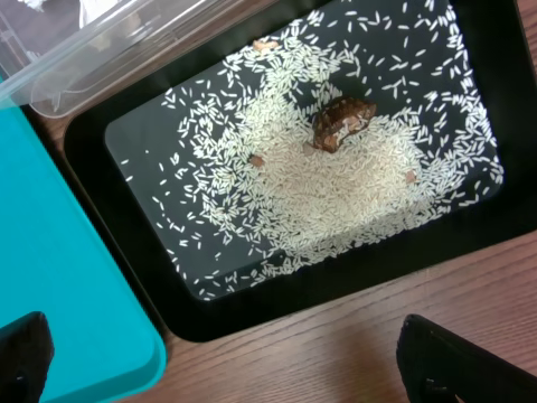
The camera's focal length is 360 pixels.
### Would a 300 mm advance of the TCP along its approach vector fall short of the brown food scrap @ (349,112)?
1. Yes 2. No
2

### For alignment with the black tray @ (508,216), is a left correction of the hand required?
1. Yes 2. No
2

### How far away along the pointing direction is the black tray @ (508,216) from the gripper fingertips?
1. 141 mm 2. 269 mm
1

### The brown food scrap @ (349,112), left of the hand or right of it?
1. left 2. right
2

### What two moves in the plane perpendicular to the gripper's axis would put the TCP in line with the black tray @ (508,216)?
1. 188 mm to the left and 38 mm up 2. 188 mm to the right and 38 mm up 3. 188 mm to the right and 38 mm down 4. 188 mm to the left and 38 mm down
3

